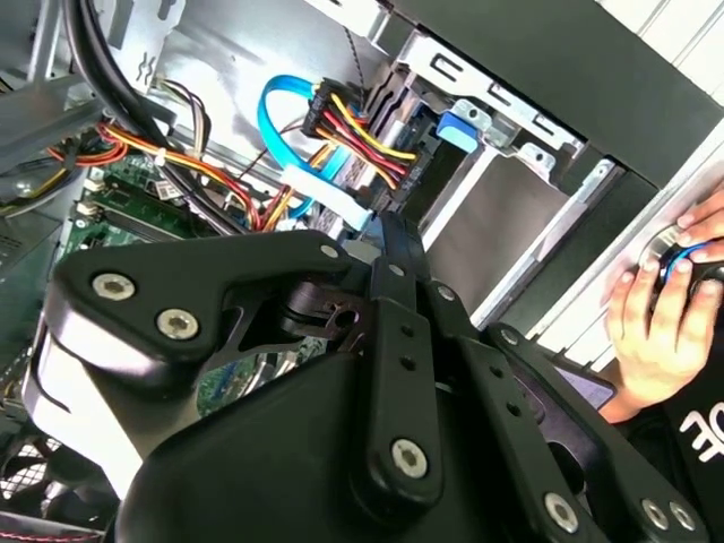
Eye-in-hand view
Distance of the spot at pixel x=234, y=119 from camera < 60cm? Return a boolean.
True
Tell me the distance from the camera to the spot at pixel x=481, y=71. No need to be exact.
16cm.
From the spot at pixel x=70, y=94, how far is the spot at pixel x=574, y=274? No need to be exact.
28cm.
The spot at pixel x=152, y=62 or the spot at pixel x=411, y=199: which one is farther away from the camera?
The spot at pixel x=152, y=62.
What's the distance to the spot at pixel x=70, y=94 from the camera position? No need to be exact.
24cm.
